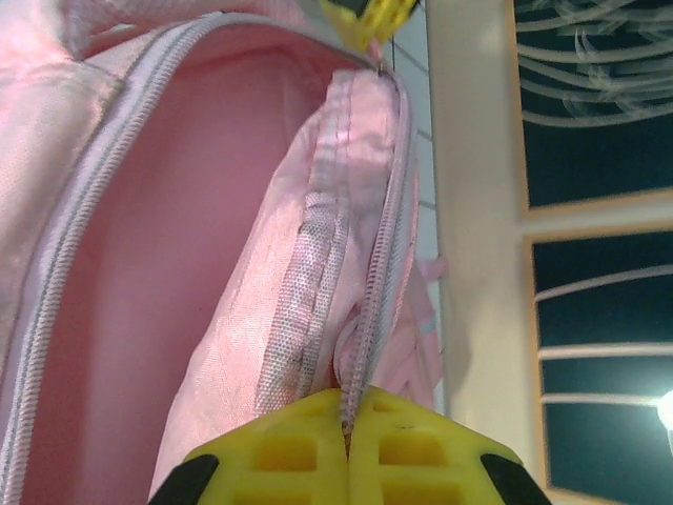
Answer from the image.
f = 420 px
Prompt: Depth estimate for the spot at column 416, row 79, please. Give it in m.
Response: Maybe 0.571 meters.

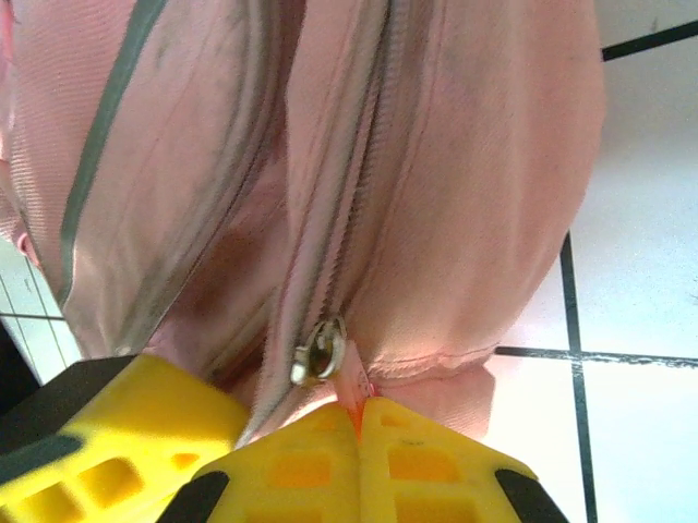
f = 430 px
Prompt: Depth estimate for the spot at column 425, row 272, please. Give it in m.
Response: Maybe 0.106 meters.

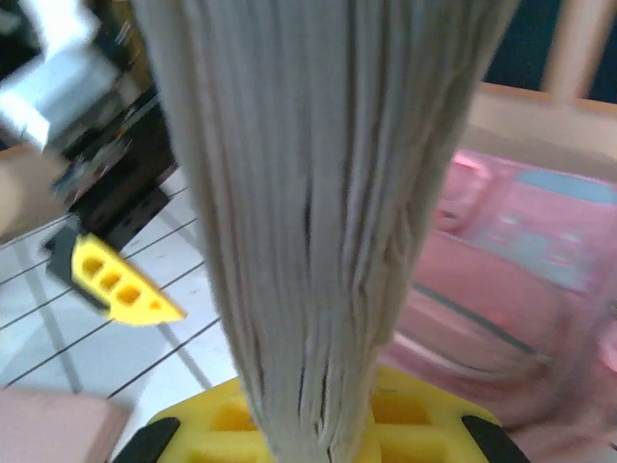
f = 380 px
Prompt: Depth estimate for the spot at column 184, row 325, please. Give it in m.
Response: Maybe 0.433 meters.

